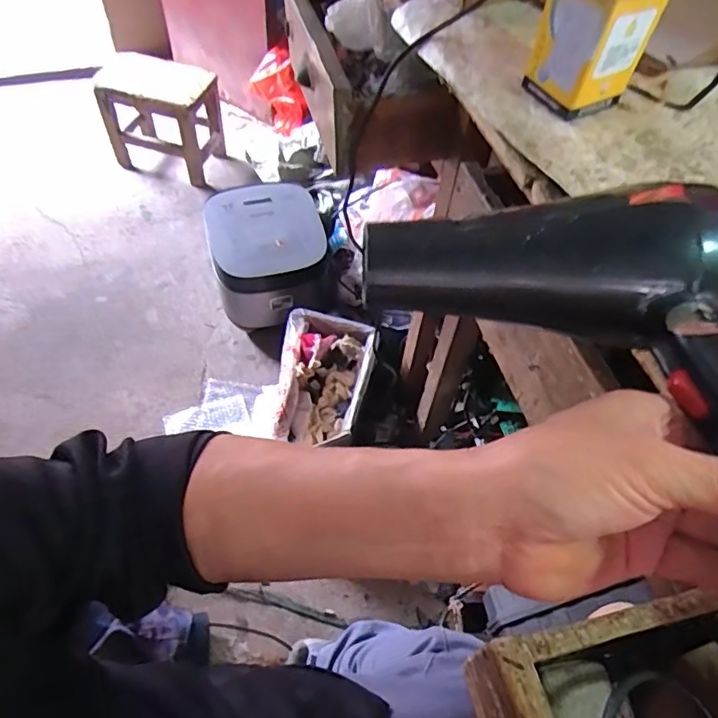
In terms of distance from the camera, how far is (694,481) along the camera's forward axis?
204 millimetres

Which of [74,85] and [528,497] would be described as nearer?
[528,497]

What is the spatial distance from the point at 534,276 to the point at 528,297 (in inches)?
0.48

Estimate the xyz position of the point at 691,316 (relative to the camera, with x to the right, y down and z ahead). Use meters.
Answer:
(0.155, -0.020, 0.259)

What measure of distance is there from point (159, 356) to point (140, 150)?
2.083 ft

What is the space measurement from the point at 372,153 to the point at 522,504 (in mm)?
606

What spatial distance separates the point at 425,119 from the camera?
2.307 feet

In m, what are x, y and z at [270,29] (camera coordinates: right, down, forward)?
(-0.311, -1.151, 1.945)

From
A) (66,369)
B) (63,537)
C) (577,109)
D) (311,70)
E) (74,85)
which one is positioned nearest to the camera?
(63,537)

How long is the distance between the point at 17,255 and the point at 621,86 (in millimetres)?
1393

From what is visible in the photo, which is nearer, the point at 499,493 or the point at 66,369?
the point at 499,493

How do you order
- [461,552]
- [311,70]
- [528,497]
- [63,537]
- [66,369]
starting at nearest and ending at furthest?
[528,497] → [461,552] → [63,537] → [311,70] → [66,369]

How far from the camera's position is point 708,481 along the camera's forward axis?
0.202m

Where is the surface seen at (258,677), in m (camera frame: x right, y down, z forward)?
(-0.099, 0.311, 0.544)

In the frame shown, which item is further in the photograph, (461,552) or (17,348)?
(17,348)

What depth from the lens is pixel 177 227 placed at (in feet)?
4.966

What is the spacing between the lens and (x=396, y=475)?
252 millimetres

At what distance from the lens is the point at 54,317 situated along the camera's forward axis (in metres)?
1.314

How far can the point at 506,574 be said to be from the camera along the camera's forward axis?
0.236 m

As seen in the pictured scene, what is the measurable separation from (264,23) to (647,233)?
2.063 m

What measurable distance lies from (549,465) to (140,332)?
125.1 cm

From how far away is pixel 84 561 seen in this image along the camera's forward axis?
0.287 meters

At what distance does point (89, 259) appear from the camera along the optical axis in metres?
1.398
